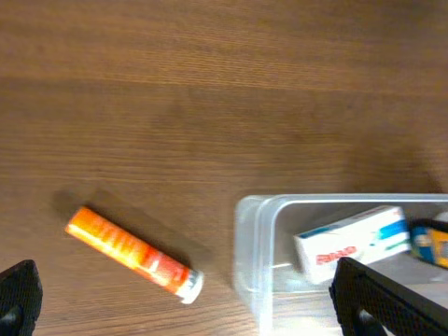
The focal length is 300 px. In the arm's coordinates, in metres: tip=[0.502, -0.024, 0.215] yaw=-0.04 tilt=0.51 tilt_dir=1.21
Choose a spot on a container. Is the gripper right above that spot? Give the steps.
Container: at (288, 302)
Where the gripper would land: (149, 205)
Error right in the image ~ 0.160 m
Error up in the image ~ -0.113 m
Image right, in the arm's axes = (cos(yaw), sin(yaw)) = (cos(-0.04), sin(-0.04)) = (0.999, -0.040)
Image up, in the arm's axes = (-sin(yaw), cos(yaw)) = (0.040, 0.999)
Move = error right * image right + error up * image up = 0.160 * (0.999, -0.040) + (-0.113) * (0.040, 0.999) = (0.155, -0.119) m
Goal = tip + move = (0.502, -0.024) + (0.155, -0.119) = (0.657, -0.143) m
Distance to move = sqrt(0.155**2 + (-0.119)**2) = 0.195 m
Lined up (within 0.02 m)? 0.195 >= 0.02, so no
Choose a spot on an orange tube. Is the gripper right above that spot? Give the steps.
Orange tube: at (90, 228)
Where the gripper would land: (149, 205)
Error right in the image ~ -0.057 m
Error up in the image ~ -0.019 m
Image right, in the arm's axes = (cos(yaw), sin(yaw)) = (cos(-0.04), sin(-0.04)) = (0.999, -0.040)
Image up, in the arm's axes = (-sin(yaw), cos(yaw)) = (0.040, 0.999)
Move = error right * image right + error up * image up = -0.057 * (0.999, -0.040) + (-0.019) * (0.040, 0.999) = (-0.058, -0.017) m
Goal = tip + move = (0.502, -0.024) + (-0.058, -0.017) = (0.444, -0.041) m
Distance to move = sqrt((-0.058)**2 + (-0.017)**2) = 0.060 m
Lined up (within 0.02 m)? 0.060 >= 0.02, so no
